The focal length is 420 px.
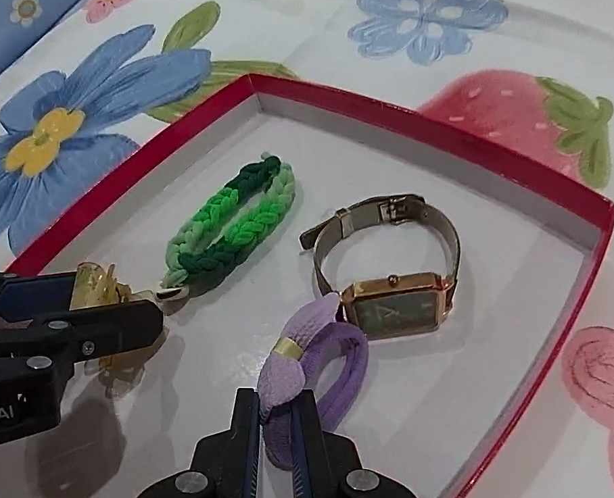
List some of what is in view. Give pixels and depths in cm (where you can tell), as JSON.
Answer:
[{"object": "gold watch", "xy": [397, 296], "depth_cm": 13.1}, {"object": "purple bow hair tie", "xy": [316, 371]}, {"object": "green braided bracelet", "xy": [231, 236]}]

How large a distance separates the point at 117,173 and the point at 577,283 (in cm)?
22.4

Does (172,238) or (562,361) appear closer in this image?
(562,361)

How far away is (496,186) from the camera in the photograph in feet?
0.547

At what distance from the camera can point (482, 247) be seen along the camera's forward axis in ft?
0.516

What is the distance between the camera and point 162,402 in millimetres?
145

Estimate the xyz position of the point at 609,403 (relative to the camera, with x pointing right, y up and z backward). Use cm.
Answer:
(10.6, -4.9, -10.8)

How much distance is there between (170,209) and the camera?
8.22 inches

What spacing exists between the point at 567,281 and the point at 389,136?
107mm

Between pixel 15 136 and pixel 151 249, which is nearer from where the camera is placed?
pixel 151 249

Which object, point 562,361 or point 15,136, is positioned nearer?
point 562,361

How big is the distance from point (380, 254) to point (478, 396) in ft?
0.225

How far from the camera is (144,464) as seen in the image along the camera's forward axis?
13.0 cm

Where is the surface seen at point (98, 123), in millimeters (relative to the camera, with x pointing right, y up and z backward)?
(-150, 96, -270)

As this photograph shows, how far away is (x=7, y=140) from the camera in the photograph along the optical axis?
30.2cm

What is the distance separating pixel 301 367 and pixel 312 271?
0.168ft

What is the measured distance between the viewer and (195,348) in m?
0.157

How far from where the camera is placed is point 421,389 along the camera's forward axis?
0.424 feet
